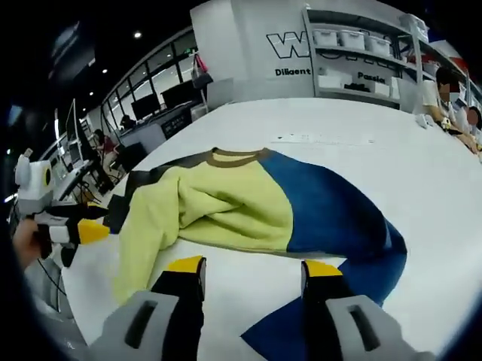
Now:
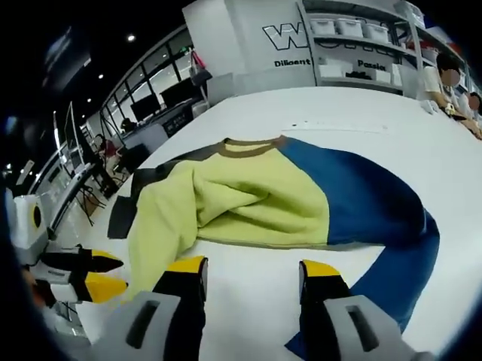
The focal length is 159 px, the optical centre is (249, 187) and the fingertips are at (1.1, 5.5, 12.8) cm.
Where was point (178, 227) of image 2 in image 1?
[162, 227]
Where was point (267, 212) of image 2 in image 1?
[239, 219]
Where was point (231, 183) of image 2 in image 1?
[211, 192]
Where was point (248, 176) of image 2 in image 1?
[228, 185]
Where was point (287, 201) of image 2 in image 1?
[258, 211]
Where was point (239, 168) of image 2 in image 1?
[221, 178]
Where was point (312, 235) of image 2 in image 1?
[275, 242]
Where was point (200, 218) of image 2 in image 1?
[182, 220]
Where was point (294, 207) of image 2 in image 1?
[264, 217]
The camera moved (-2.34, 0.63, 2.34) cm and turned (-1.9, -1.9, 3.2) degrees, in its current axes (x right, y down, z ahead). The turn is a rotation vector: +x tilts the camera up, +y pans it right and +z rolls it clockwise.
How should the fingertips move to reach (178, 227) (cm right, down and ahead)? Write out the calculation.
Match in image 1: (162, 227)
Lens distortion: too large to triangulate
Depth ≈ 15.4 cm
Right of the camera ≈ -7.7 cm
Down from the camera ≈ 4.2 cm
From the fingertips = (right, down, depth) - fingertips = (-7.7, 4.2, 15.4) - (1.1, 5.5, 12.8) = (-8.8, -1.3, 2.6) cm
Is that point where the fingertips would close? no
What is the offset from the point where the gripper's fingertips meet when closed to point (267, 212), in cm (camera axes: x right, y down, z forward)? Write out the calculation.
Match in image 1: (239, 219)
Lens distortion: small
With the camera's turn undone = (239, 219) rotated by (1.9, 1.9, -3.2) degrees = (246, 214)
Shift in x = 246 - 267 = -21 px
Pixels from centre = 246 - 249 = -3 px
Depth = (focal length × move right - pixels from centre × move ahead) / shift = (159 × (-2.34) - (-3) × 2.34) / (-21) = (-372.06 - (-7.02)) / (-21) = -365.04 / (-21) = 17.4 cm
Right of the camera = (x - centre x) × depth / focal length = (267 - 249) × 17.4 / 159 = 2.0 cm
Down from the camera = (y - centre y) × depth / focal length = (212 - 187) × 17.4 / 159 = 2.7 cm
From the fingertips = (right, down, depth) - fingertips = (2.0, 2.7, 17.4) - (1.1, 5.5, 12.8) = (0.9, -2.8, 4.6) cm
Is that point where the fingertips would close? no
